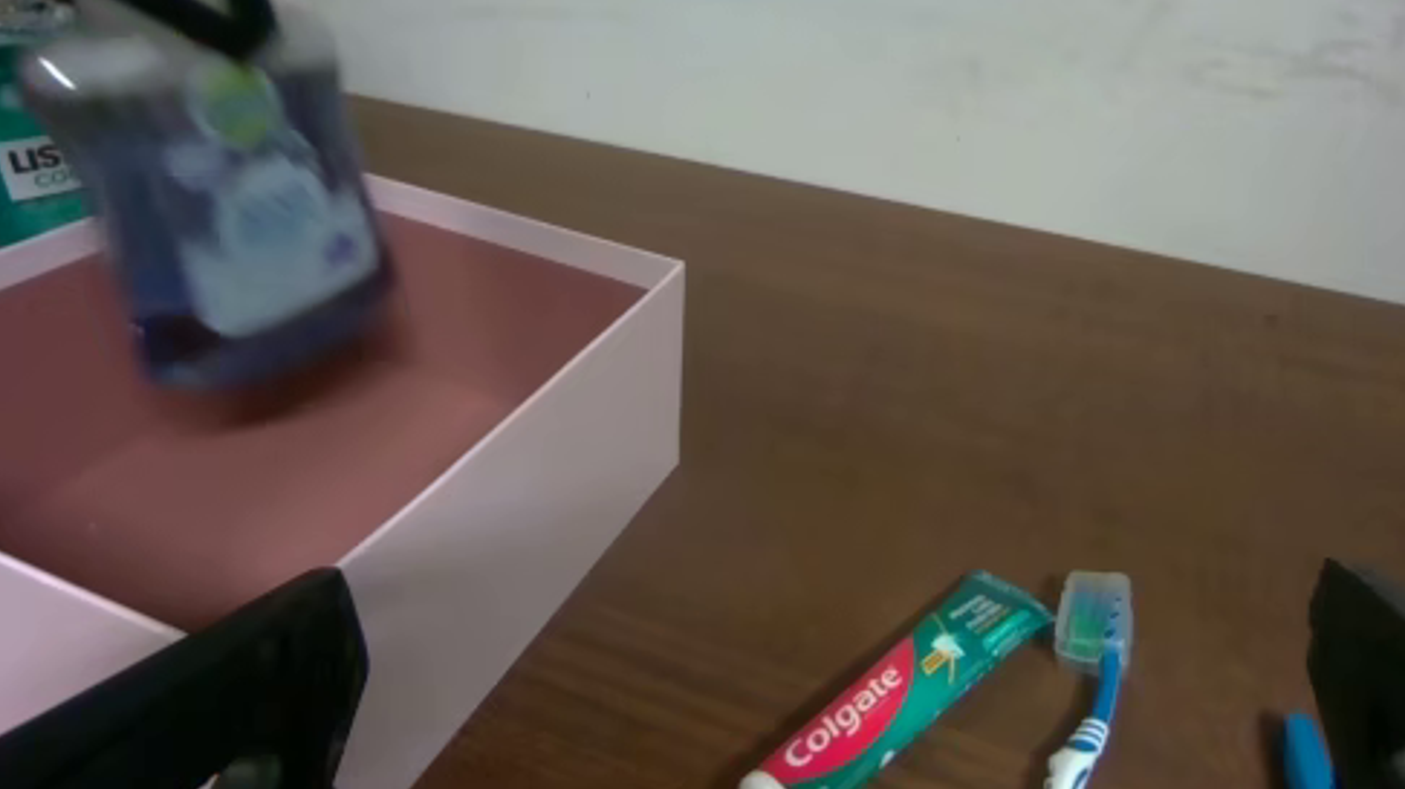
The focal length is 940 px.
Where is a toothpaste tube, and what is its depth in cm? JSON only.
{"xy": [831, 758], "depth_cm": 25.7}
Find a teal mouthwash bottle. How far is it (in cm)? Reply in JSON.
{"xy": [15, 166], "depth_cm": 37.2}
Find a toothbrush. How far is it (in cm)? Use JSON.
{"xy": [1094, 628], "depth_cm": 30.8}
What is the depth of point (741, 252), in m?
0.556
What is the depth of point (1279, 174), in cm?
56.8
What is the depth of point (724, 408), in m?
0.418
